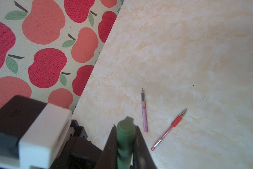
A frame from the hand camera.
How far must I push the gripper forward so the fingertips line up with the slim lilac-pink pen seen at (144, 112)? Answer: 18.8 centimetres
hmm, the slim lilac-pink pen seen at (144, 112)... left of my hand or right? Answer: Right
